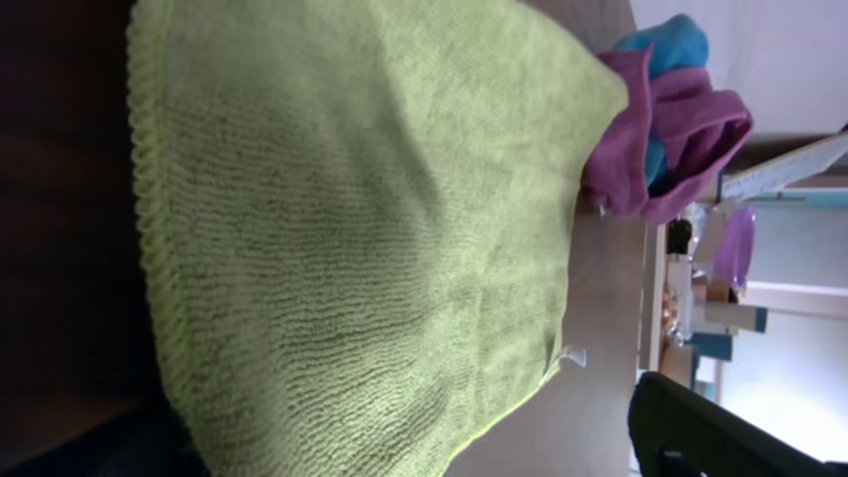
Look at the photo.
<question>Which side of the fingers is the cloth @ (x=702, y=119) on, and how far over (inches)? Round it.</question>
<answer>right 9</answer>
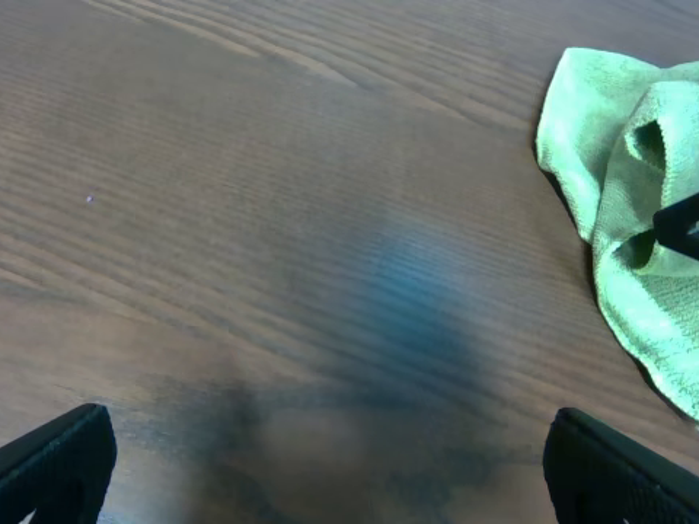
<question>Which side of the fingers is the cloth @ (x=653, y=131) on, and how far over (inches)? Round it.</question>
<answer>right 7</answer>
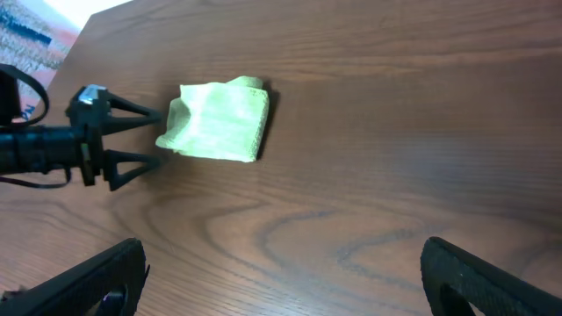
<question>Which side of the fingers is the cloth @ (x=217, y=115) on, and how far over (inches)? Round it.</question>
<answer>left 4</answer>
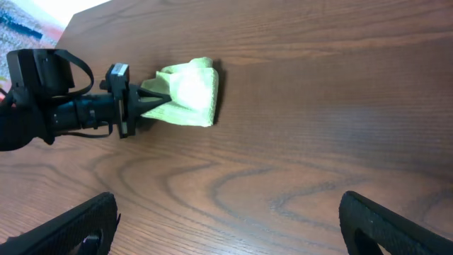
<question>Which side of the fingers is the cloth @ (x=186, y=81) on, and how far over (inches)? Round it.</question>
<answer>left 3</answer>
